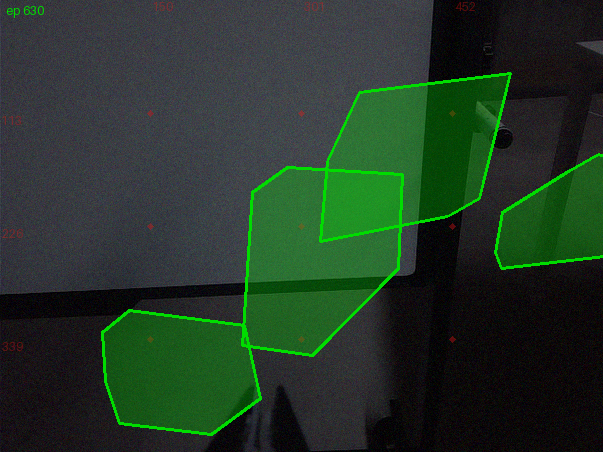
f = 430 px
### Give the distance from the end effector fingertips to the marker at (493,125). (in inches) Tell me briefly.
Roughly 12.6 inches.

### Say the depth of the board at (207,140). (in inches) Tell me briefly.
15.3 inches.

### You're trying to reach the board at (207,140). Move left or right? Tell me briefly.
Hmm, left.

